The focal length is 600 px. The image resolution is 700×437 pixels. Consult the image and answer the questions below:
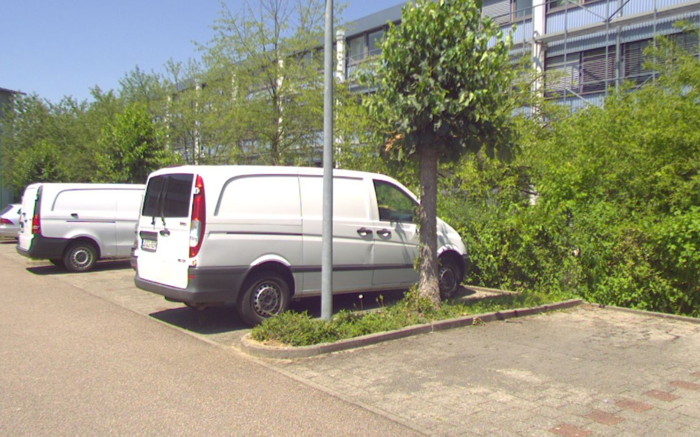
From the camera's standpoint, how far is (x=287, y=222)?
7.11 meters

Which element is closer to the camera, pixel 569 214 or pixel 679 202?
pixel 679 202

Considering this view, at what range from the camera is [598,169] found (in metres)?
10.1

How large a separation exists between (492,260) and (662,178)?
9.04 ft

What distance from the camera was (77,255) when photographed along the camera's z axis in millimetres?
12532

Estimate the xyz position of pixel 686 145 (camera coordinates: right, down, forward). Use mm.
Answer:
(4747, -1012, 8601)

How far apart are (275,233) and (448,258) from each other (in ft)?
6.78

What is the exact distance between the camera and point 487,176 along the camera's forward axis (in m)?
13.4

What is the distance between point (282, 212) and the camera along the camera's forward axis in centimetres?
713

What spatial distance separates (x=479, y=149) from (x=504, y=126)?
17.6 inches

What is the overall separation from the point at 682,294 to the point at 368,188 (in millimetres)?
4272

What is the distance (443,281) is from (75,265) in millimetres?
8670

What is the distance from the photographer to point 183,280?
664cm

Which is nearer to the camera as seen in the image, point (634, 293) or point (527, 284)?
point (634, 293)

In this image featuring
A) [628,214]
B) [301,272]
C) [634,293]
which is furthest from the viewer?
[628,214]

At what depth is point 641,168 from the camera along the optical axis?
9.21 meters

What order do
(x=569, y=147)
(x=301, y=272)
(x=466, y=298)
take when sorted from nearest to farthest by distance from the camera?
(x=301, y=272)
(x=466, y=298)
(x=569, y=147)

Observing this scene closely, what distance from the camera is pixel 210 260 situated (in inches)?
256

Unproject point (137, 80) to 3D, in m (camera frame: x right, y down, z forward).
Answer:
(-12.19, -7.70, 34.09)

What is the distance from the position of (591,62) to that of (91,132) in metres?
25.7

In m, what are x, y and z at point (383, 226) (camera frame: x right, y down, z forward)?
(0.45, 0.11, 8.13)

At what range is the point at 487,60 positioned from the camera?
6.51 meters

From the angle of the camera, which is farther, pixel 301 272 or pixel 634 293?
pixel 634 293
